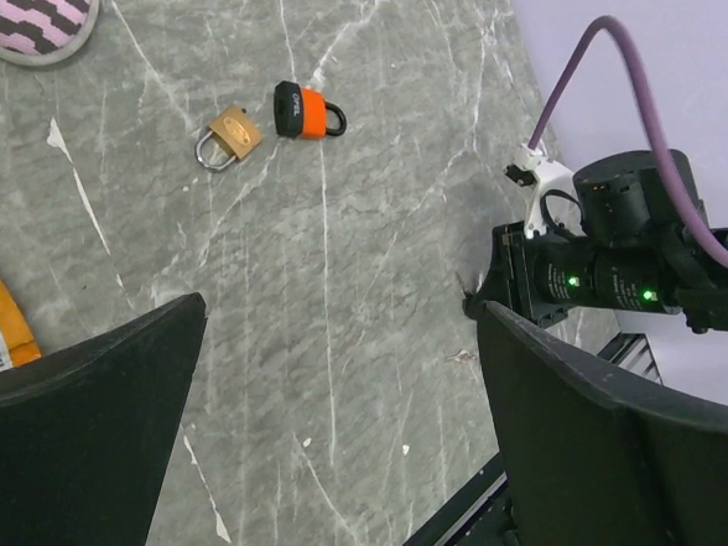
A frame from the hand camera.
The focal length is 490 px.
1. When adding a border on one side to centre the brass padlock @ [232, 130], which side is left without a border, right or left?
Right
2. If I draw an arrow from the brass padlock @ [232, 130] to the gripper, does it point right or left?
Right
